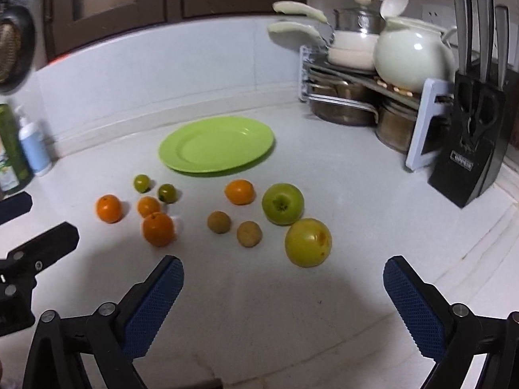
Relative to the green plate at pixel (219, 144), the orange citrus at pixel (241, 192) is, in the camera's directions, 70 millimeters to the right, 88 millimeters down and 148 millimeters back.
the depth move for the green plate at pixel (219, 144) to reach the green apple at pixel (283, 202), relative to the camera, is closer
